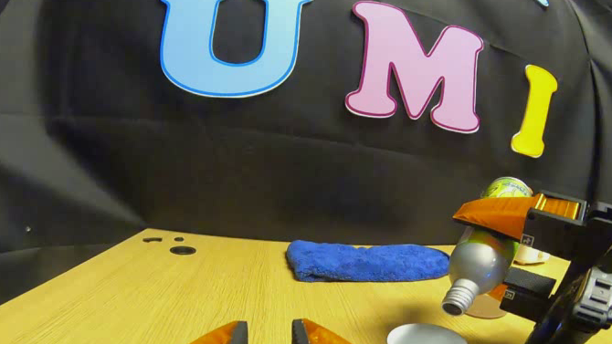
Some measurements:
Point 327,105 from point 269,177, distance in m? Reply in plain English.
0.221 meters or so.
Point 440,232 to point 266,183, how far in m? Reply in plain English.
roughly 0.496 meters
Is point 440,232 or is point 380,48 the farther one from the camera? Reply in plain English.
Point 440,232 is more distant.
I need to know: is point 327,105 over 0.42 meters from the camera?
yes
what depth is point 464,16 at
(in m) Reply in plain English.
The depth is 0.619 meters.
